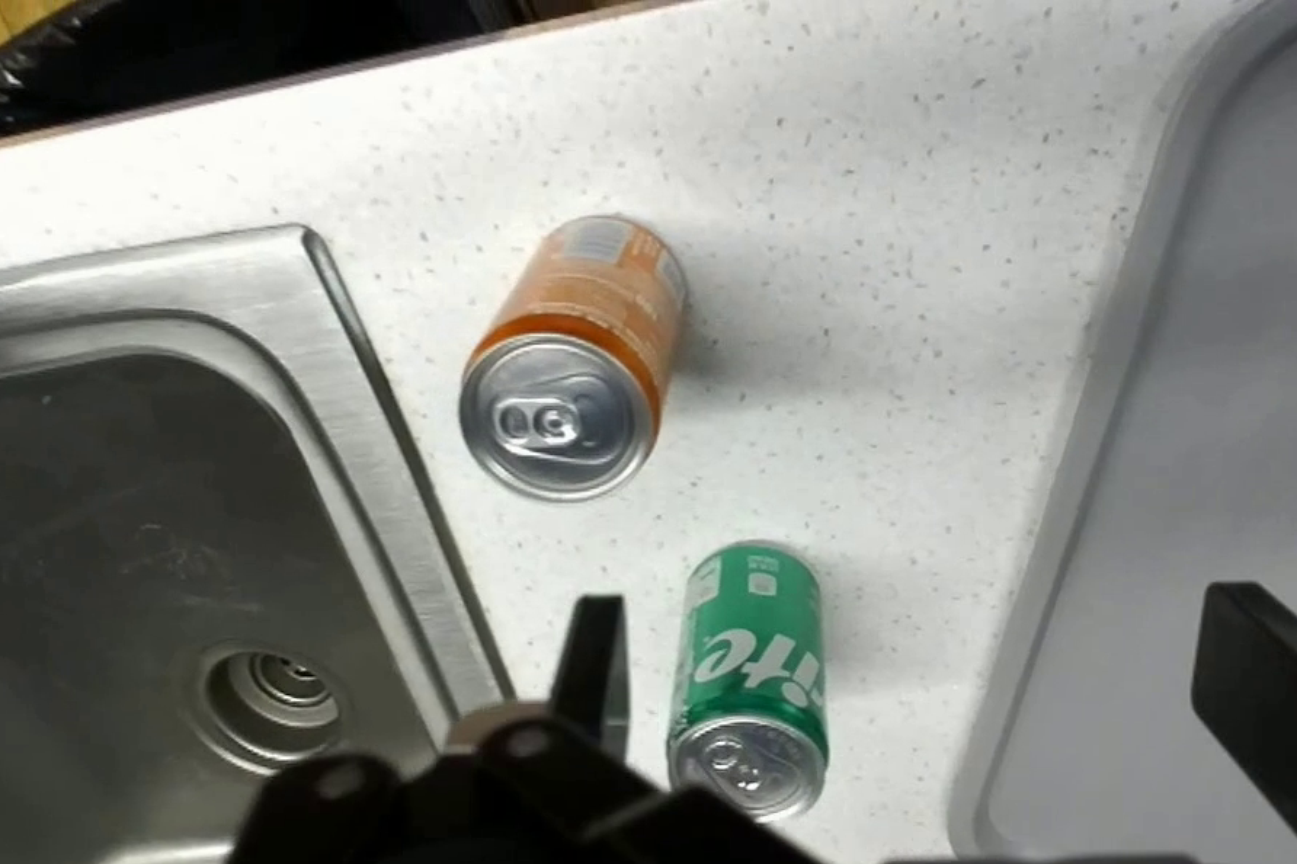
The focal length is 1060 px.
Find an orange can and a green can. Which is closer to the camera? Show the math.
Orange can: pixel (577, 346), depth ≈ 28.4 cm
Green can: pixel (745, 744), depth ≈ 35.5 cm
Compare the depths: 28.4 < 35.5
Closer to the camera: orange can
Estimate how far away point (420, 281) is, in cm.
38.4
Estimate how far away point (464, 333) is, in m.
0.394
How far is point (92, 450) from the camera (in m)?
0.581
